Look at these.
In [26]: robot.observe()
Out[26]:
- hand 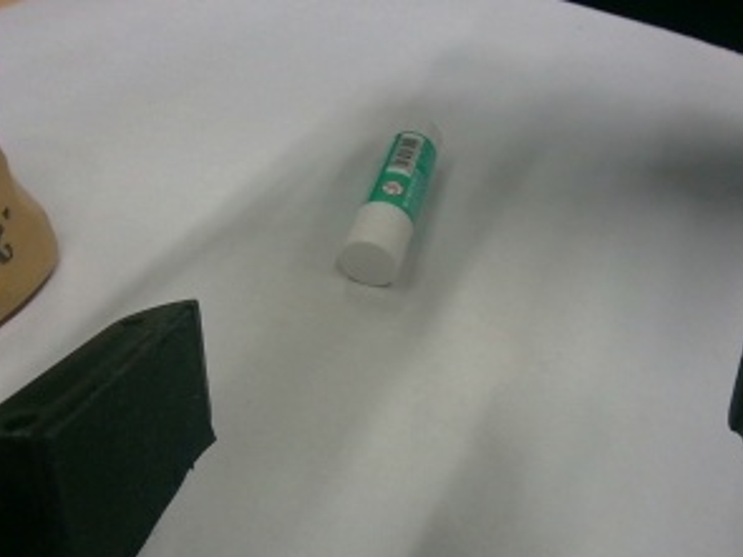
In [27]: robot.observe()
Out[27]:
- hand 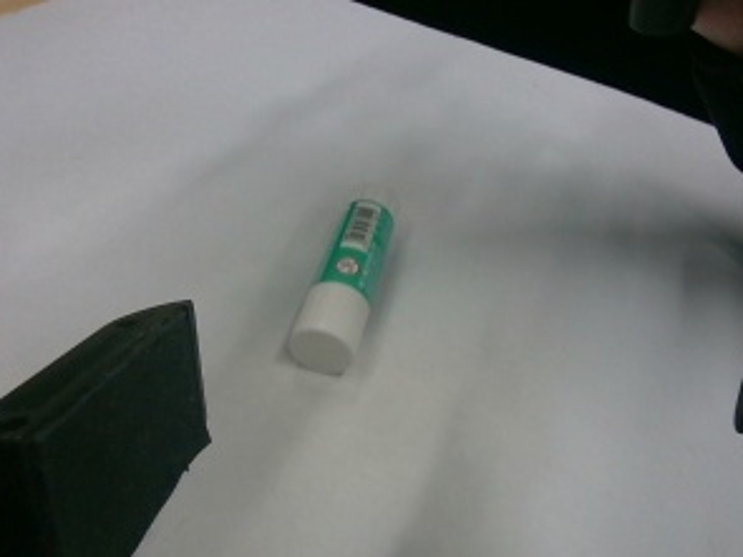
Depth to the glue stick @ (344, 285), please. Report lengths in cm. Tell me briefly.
21.2 centimetres from the camera.
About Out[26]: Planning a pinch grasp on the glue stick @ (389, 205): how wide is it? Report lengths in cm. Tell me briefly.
2.4 centimetres
